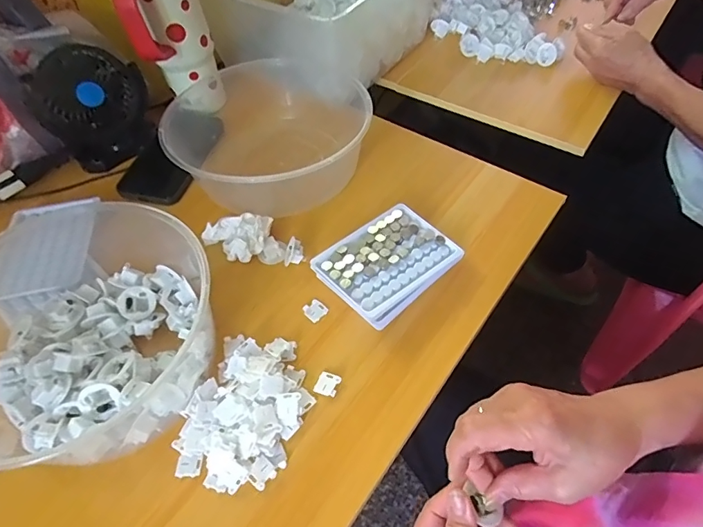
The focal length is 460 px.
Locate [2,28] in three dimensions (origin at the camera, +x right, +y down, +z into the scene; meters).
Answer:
(-0.378, -0.256, 0.530)

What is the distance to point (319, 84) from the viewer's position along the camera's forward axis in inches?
26.22

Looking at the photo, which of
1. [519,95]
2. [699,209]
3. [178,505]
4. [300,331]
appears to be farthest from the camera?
[519,95]

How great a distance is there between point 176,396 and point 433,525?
0.234 m

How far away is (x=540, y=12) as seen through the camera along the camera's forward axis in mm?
799

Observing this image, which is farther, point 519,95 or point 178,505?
point 519,95

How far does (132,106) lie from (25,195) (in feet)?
0.579

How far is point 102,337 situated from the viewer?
0.443m

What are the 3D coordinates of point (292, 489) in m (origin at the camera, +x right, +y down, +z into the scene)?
(-0.046, 0.182, 0.371)

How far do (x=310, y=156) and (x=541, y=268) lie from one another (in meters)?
0.680

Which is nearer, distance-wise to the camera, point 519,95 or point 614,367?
point 519,95

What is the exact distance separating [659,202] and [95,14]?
31.95 inches

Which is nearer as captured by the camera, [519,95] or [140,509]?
[140,509]

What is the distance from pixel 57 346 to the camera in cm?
44.2

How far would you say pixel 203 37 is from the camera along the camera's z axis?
24.33 inches

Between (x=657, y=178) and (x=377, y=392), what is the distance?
0.539 metres

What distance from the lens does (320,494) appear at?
0.369m

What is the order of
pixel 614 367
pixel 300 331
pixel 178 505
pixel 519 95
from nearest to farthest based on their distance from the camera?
pixel 178 505 → pixel 300 331 → pixel 519 95 → pixel 614 367

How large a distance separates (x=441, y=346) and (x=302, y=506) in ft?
0.599

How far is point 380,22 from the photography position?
0.679 metres

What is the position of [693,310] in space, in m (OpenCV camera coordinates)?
(0.520, 0.071, 0.656)

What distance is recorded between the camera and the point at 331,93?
66.8 centimetres

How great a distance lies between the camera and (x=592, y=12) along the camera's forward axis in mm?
798
